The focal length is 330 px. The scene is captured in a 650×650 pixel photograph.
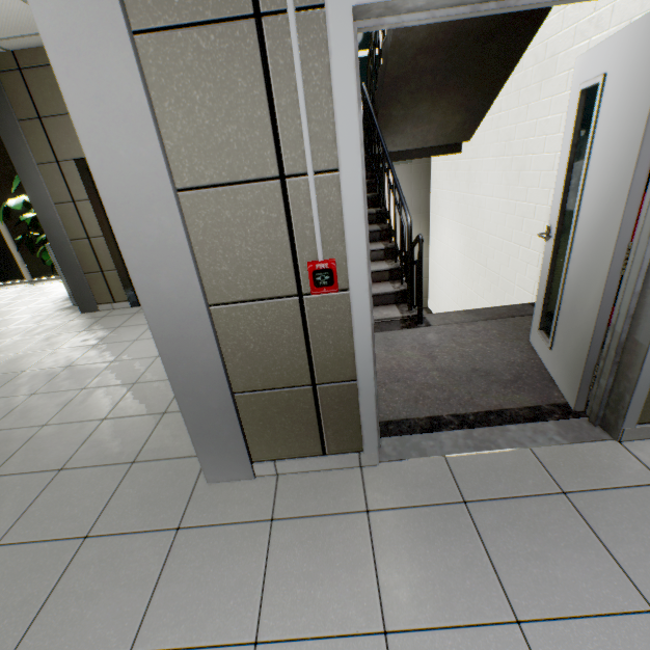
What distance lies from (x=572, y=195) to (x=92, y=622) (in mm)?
3509

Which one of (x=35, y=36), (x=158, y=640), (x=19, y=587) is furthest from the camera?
(x=35, y=36)

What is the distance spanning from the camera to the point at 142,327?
4.41m

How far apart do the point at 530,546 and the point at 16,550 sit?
8.39 feet

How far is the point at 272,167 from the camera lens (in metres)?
1.31

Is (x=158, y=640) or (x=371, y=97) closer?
(x=158, y=640)

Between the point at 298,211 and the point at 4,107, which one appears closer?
the point at 298,211

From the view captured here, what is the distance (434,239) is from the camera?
7.24 m

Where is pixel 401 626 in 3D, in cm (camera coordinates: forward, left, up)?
(128, -29, -116)

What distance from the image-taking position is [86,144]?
48.7 inches

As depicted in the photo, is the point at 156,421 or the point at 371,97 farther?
the point at 371,97

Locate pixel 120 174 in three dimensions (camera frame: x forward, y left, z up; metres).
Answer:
(1.28, 0.79, 0.58)

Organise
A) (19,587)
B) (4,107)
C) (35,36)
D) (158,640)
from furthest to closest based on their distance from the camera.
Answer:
(4,107)
(35,36)
(19,587)
(158,640)

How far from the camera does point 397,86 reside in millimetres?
3865

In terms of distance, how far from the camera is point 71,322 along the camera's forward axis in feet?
16.2

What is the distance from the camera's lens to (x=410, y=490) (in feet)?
5.91

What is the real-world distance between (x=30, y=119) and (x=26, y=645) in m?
5.42

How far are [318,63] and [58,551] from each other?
100 inches

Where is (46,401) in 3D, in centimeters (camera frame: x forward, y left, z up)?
(303, 255, -70)

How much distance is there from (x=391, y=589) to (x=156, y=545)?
117 cm

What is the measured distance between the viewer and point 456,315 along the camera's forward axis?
12.1 feet

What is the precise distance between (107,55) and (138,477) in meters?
2.16

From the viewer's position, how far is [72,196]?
456cm
